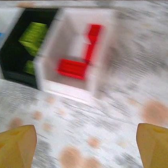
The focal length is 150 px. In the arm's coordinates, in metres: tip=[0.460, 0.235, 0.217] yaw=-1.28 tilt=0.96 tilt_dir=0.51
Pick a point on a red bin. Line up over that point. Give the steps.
Red bin: at (76, 57)
Going straight down, the gripper lands at: (120, 146)
Error right in the image ≈ -0.079 m
Error up in the image ≈ 0.192 m
Image right, in the arm's axes = (cos(yaw), sin(yaw)) = (cos(-1.28), sin(-1.28)) = (0.287, -0.958)
Image up, in the arm's axes = (-sin(yaw), cos(yaw)) = (0.958, 0.287)
Move = error right · image right + error up · image up = -0.079 · (0.287, -0.958) + 0.192 · (0.958, 0.287) = (0.161, 0.131) m
Target = tip + move = (0.460, 0.235) + (0.161, 0.131) = (0.621, 0.366) m
Distance to move = √(0.161² + 0.131²) = 0.208 m
Lined up to begin with (within 0.02 m)? 0.208 ≥ 0.02, so no
